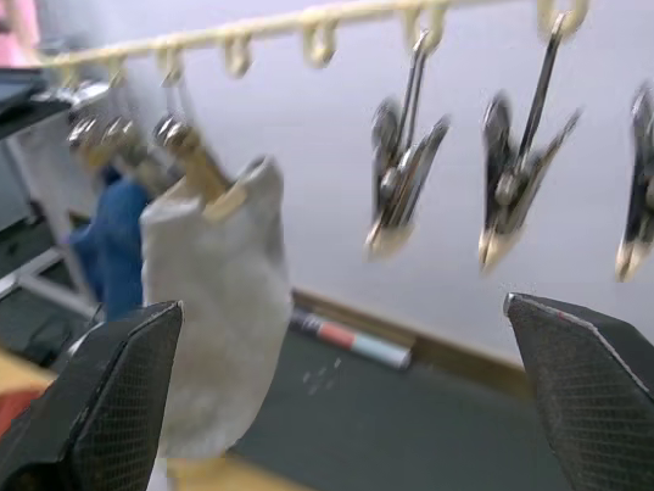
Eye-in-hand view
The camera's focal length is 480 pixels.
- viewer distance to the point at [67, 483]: 5.5 centimetres
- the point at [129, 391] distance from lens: 7.2 centimetres
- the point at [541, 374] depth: 9.3 centimetres
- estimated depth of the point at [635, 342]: 7.5 centimetres
